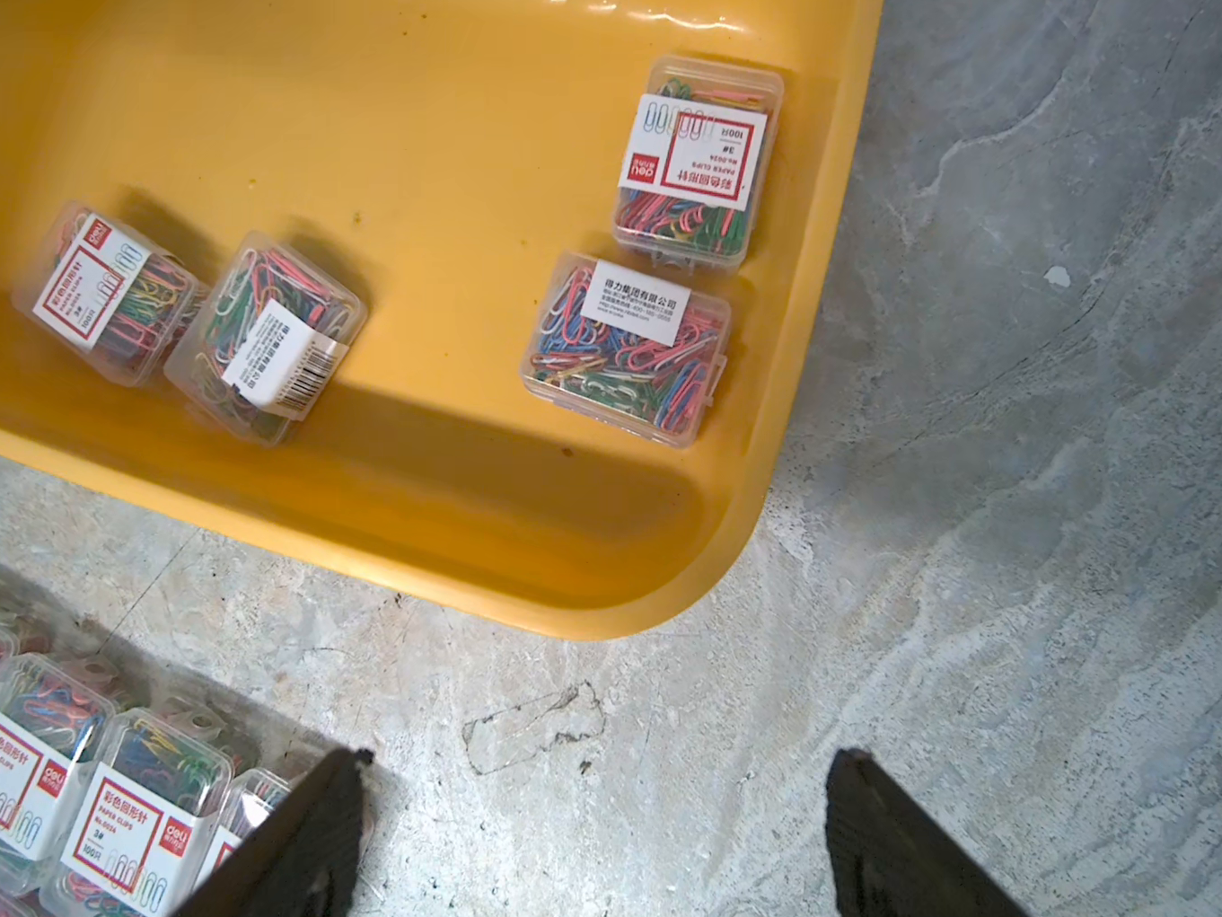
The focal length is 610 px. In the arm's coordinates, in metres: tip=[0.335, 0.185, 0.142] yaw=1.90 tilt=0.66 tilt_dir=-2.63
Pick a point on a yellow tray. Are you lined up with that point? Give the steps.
Yellow tray: pixel (364, 83)
Going straight down, the gripper lands at: (636, 658)
Offset right in the picture ≈ -0.122 m
Offset up in the picture ≈ 0.231 m
Picture right, in the arm's axes = (cos(yaw), sin(yaw)) = (cos(1.90), sin(1.90)) = (-0.323, 0.946)
Picture up, in the arm's axes = (-sin(yaw), cos(yaw)) = (-0.946, -0.323)
Move = offset right × picture right + offset up × picture up = -0.122 × (-0.323, 0.946) + 0.231 × (-0.946, -0.323) = (-0.179, -0.190) m
Target = tip + move = (0.335, 0.185) + (-0.179, -0.190) = (0.156, -0.005) m
Length of the move = √((-0.179)² + (-0.190)²) = 0.261 m
Lined up (within 0.02 m)? 0.261 ≥ 0.02, so no
